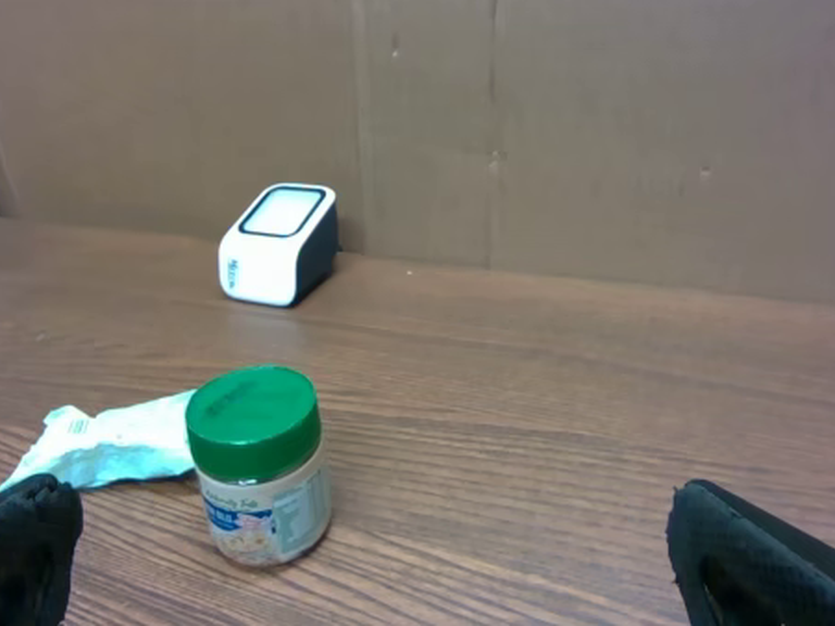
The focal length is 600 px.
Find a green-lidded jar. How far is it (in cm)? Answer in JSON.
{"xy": [252, 415], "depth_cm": 29.2}
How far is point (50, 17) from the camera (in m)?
0.776
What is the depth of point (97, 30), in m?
0.751
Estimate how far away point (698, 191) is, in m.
0.543
